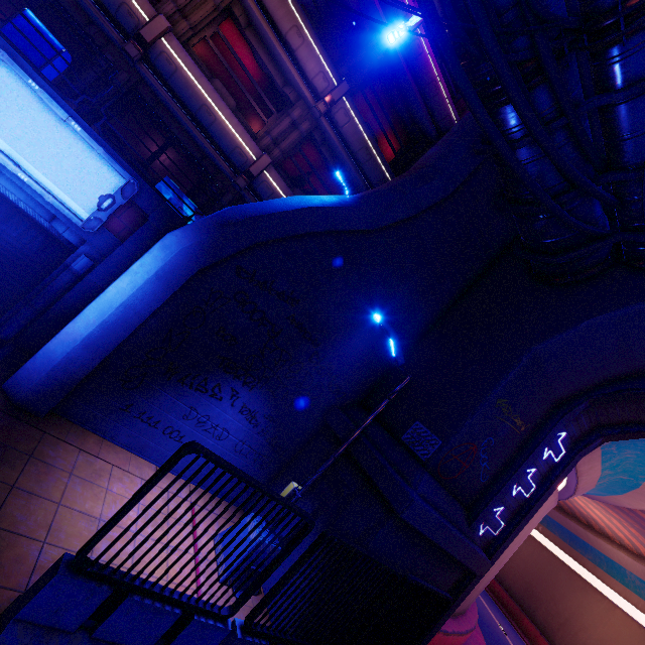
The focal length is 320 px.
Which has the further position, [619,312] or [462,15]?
[619,312]

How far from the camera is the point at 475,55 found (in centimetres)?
488

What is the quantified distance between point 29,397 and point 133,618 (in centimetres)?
444

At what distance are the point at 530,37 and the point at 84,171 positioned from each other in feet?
28.6

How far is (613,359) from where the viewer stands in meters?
7.97

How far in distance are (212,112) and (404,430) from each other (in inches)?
502

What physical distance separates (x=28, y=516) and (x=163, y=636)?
2568mm

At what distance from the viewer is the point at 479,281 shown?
1022cm

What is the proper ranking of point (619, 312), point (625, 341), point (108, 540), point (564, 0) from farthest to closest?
1. point (625, 341)
2. point (619, 312)
3. point (564, 0)
4. point (108, 540)

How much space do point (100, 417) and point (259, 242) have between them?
5113 millimetres

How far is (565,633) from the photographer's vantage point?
28.2m

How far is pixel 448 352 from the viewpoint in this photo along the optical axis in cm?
909

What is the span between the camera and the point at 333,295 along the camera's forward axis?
332 inches

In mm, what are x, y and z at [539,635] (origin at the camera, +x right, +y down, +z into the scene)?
(19572, 28200, 29062)

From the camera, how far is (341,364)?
30.1 ft

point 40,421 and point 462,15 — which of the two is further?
point 40,421

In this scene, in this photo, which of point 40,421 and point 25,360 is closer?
point 40,421

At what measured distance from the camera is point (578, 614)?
28531 millimetres

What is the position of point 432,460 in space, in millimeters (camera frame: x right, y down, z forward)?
(2510, 3129, 7336)

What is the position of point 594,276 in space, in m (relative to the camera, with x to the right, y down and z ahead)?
(6.68, -1.13, 7.93)

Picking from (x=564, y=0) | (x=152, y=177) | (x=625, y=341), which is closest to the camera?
(x=564, y=0)

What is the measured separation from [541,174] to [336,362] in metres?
6.37

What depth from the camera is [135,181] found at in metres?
7.03
